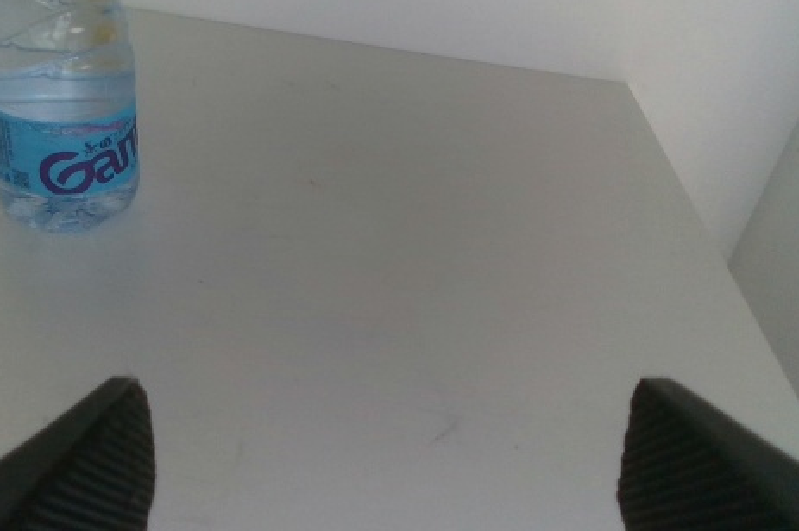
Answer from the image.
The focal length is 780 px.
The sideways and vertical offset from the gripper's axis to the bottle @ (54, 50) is 13 centimetres left and 3 centimetres up.
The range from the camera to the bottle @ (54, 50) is 32 centimetres.
